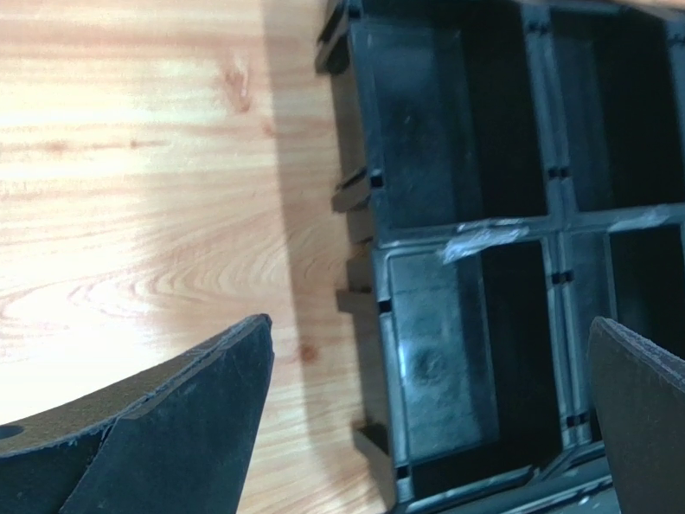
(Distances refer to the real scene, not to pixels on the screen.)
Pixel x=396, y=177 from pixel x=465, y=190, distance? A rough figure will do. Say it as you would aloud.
five centimetres
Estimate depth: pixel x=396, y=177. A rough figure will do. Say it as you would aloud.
thirty-eight centimetres
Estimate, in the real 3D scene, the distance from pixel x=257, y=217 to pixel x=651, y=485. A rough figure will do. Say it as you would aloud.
twenty-nine centimetres
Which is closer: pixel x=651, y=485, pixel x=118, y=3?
pixel x=651, y=485
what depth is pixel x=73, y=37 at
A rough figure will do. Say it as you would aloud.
thirty-four centimetres
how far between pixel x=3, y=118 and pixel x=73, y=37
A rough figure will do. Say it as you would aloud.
six centimetres
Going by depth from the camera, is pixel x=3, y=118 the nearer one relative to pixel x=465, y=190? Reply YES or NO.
YES
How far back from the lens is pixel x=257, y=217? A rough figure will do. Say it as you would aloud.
thirty-six centimetres
